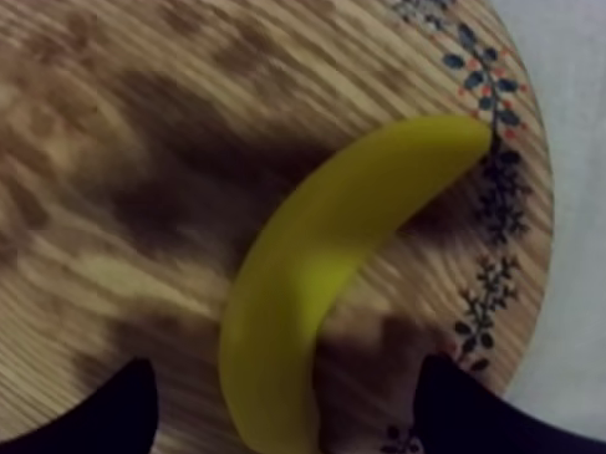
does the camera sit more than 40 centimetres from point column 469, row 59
no
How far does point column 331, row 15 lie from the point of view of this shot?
16.4 centimetres
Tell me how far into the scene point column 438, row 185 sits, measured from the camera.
17.0 centimetres
